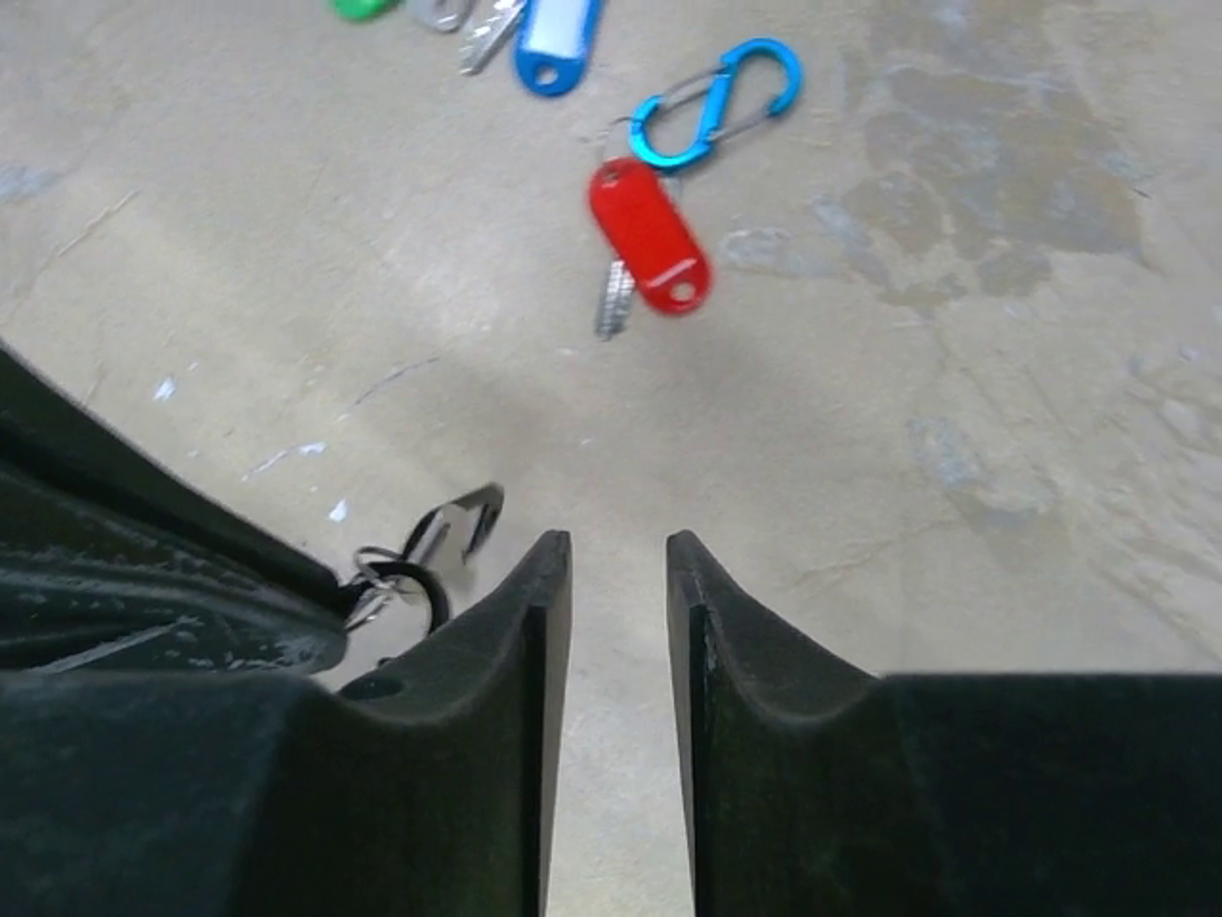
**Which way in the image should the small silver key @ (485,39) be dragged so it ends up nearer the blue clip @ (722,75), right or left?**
right

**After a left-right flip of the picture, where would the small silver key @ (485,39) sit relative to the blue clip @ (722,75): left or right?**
right

